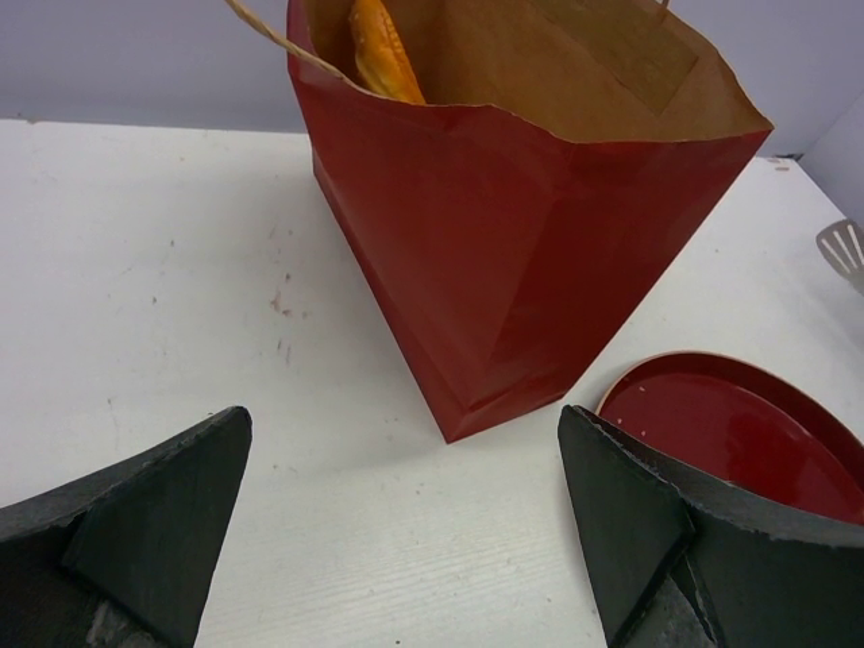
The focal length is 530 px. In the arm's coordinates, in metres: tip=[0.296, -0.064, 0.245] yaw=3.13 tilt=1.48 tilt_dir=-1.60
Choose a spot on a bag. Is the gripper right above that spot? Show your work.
Bag: pixel (510, 212)
Going straight down, the gripper lands at: (348, 582)
Offset right in the image: about 0.048 m
Offset up in the image: about 0.120 m
Image right, in the arm's axes = (cos(yaw), sin(yaw)) = (cos(3.13), sin(3.13)) = (-1.000, 0.012)
Image up, in the arm's axes = (-sin(yaw), cos(yaw)) = (-0.012, -1.000)
Move = offset right * image right + offset up * image up = 0.048 * (-1.000, 0.012) + 0.120 * (-0.012, -1.000) = (-0.049, -0.119) m
Goal = tip + move = (0.296, -0.064) + (-0.049, -0.119) = (0.247, -0.183) m
Length of the move = sqrt((-0.049)^2 + (-0.119)^2) = 0.129 m
Lined up (within 0.02 m)? 0.129 >= 0.02, so no
